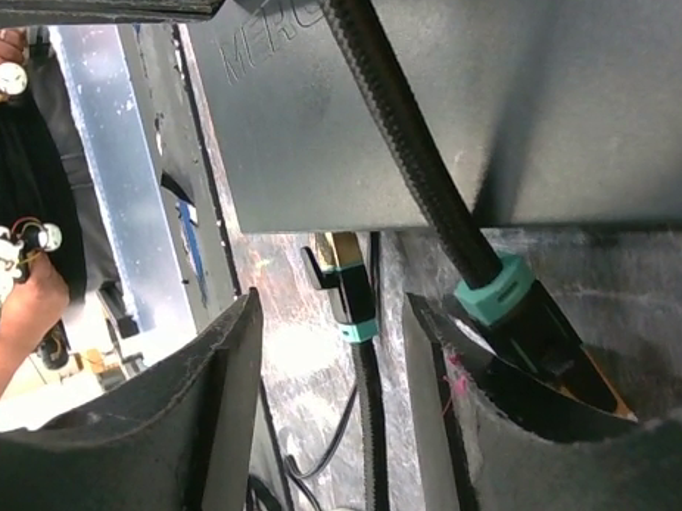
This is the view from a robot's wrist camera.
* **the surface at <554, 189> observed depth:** 74 millimetres
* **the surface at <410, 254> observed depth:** 159 millimetres
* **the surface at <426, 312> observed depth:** 132 millimetres
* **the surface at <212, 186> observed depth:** 308 millimetres
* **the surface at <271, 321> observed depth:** 286 millimetres
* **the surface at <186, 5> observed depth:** 137 millimetres
